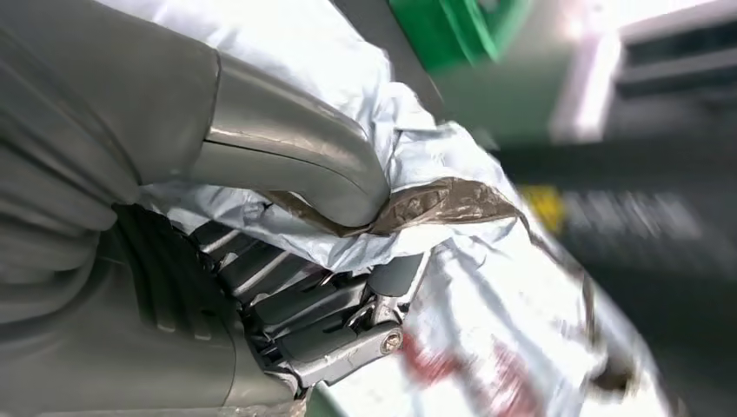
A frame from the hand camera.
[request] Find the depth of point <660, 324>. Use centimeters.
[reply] About 15.6cm.
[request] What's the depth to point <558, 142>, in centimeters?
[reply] 25.2cm or so.
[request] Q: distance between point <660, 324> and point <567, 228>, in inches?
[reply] Best guess: 2.6in.
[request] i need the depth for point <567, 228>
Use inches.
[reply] Maybe 8.2in.
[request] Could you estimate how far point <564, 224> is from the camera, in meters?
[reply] 0.211m.
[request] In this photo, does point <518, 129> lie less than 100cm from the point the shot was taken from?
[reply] yes
